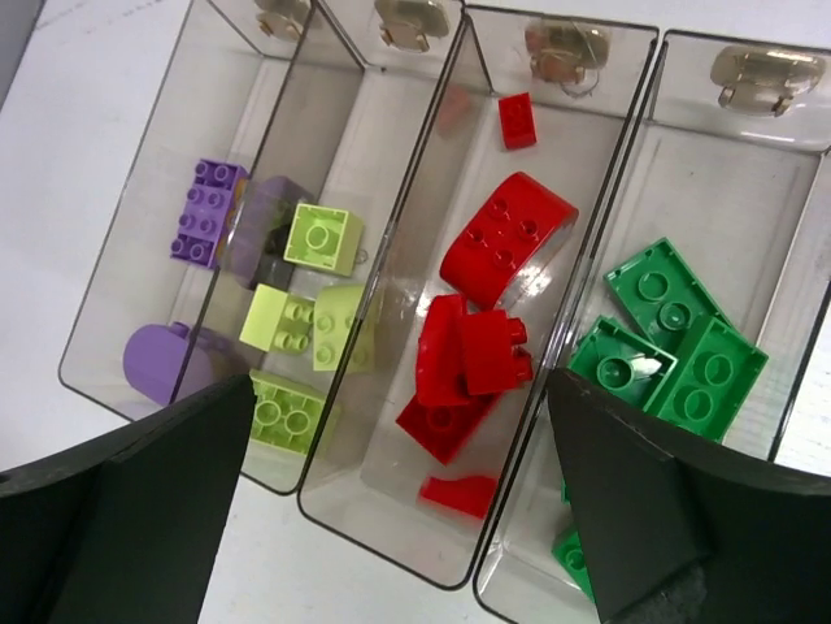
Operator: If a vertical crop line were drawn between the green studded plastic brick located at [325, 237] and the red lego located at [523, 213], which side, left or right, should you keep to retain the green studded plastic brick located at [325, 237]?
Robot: Left.
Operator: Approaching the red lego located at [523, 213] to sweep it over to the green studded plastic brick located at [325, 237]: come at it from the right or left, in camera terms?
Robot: Right.
